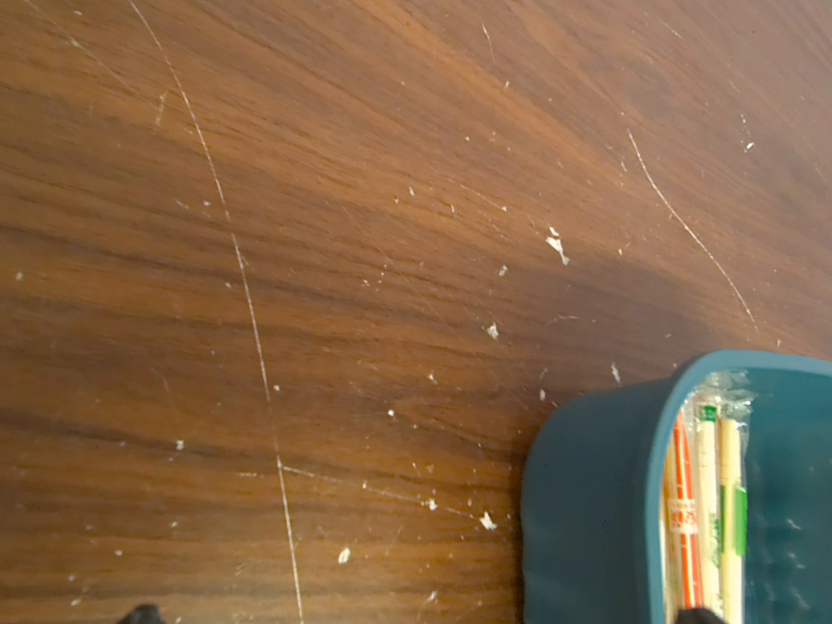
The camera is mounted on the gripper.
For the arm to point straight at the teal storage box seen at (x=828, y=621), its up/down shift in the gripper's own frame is 13.0 cm down.
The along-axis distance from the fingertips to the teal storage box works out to 8.7 cm.
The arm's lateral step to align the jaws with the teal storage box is 18.2 cm right.
